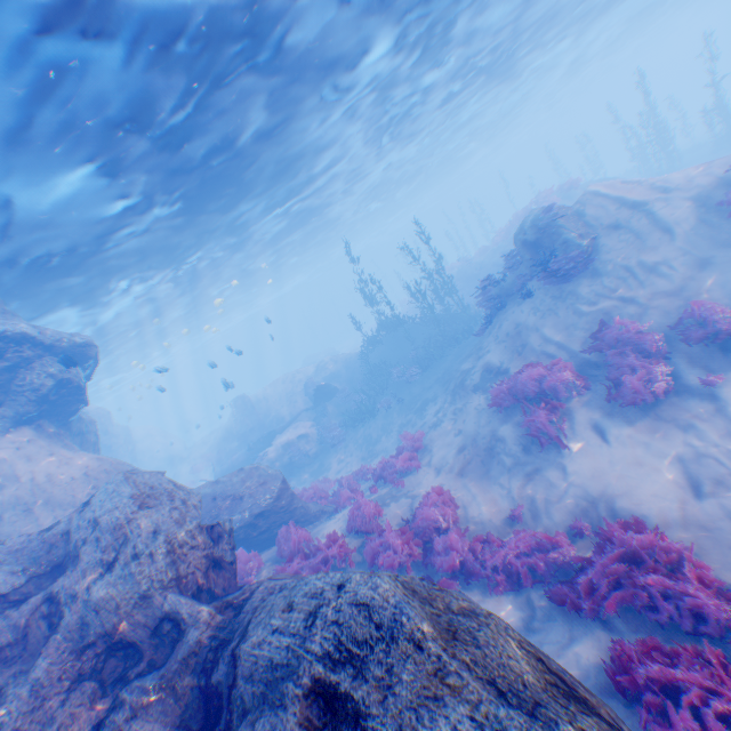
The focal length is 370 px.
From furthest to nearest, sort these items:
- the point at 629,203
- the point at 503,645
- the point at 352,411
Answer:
the point at 352,411, the point at 629,203, the point at 503,645

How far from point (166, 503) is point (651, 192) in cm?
1629

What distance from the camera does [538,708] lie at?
262 cm

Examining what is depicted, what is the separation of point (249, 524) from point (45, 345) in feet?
30.7

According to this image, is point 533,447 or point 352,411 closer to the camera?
point 533,447

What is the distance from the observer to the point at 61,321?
19062mm

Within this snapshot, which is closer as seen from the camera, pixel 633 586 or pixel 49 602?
pixel 633 586

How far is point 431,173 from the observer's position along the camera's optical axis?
4381cm

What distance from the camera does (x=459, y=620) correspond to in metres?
3.43

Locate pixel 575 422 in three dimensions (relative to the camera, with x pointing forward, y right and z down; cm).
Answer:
(940, 539, 145)

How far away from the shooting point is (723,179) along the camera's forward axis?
34.1 ft

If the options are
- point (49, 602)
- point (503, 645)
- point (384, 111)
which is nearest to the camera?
point (503, 645)

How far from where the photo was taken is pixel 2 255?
1148cm

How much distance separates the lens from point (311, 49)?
36.6 feet

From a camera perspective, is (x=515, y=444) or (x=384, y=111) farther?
(x=384, y=111)

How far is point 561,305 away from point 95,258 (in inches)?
713

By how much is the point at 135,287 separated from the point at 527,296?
20.5 m

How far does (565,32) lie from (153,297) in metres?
32.8

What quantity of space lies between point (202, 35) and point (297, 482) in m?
19.5

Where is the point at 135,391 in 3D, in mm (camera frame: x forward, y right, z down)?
(62875, -39592, 4421)

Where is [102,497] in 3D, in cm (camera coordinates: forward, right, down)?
(759, -547, 274)

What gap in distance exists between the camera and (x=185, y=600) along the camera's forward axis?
5648 mm

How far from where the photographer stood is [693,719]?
11.8ft
